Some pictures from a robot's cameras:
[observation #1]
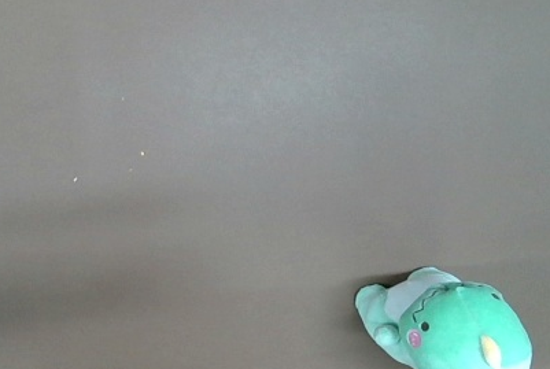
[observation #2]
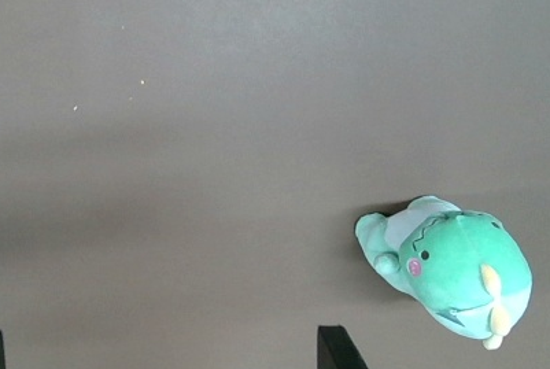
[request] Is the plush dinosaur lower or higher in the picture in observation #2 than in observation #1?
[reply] higher
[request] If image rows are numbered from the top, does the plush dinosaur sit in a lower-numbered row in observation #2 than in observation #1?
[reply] yes
